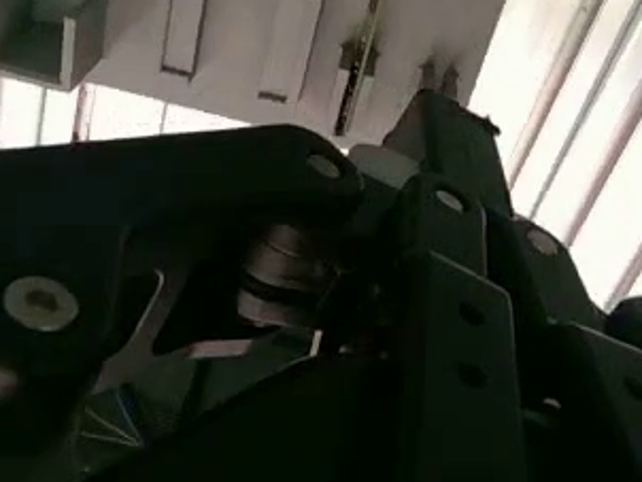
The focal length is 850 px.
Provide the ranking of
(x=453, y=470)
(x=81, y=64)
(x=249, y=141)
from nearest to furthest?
(x=453, y=470) < (x=249, y=141) < (x=81, y=64)

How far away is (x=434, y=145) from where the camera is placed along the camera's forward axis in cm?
14.7

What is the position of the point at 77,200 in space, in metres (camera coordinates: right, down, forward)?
(-0.025, -0.004, 0.090)

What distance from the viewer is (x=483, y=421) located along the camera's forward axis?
0.08 metres

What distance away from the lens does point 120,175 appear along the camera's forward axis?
0.10 meters

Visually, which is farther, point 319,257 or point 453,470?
point 319,257

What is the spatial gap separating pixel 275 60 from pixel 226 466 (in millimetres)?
296

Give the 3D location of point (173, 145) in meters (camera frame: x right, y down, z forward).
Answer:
(-0.018, -0.012, 0.105)

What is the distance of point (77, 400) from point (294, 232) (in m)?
0.04

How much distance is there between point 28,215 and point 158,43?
28.3 centimetres

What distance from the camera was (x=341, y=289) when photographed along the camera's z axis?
0.12m

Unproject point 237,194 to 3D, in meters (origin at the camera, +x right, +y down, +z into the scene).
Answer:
(-0.010, -0.006, 0.104)

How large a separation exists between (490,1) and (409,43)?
3.8 cm

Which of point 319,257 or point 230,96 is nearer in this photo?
point 319,257

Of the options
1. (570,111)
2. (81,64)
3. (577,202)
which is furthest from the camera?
(577,202)

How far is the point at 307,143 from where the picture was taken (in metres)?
0.12

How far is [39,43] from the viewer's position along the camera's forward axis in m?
0.35

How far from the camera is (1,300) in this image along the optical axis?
76 millimetres

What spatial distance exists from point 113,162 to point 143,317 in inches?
0.74

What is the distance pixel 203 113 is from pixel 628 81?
19.2 centimetres

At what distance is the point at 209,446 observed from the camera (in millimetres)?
75

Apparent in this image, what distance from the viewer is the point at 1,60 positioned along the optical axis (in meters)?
0.34

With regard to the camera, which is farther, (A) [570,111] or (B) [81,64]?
(A) [570,111]
